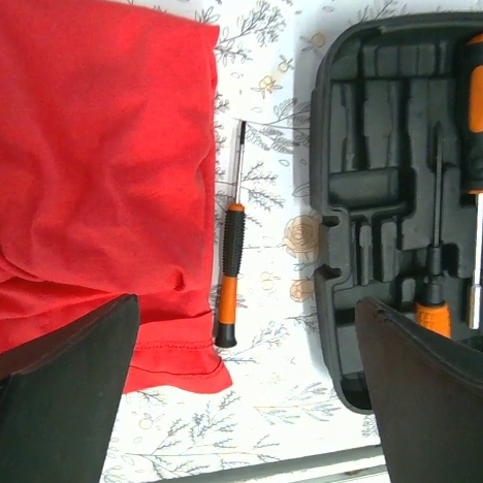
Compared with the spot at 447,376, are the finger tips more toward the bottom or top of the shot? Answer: Top.
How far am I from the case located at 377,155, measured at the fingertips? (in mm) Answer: 146
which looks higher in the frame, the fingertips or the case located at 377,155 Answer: The case located at 377,155.
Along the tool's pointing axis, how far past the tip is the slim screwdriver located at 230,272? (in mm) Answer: 73
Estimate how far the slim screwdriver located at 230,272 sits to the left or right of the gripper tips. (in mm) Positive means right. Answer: -12
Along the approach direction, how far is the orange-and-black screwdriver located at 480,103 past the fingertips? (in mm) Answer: 145
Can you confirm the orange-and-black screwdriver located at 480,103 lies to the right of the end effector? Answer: Yes.
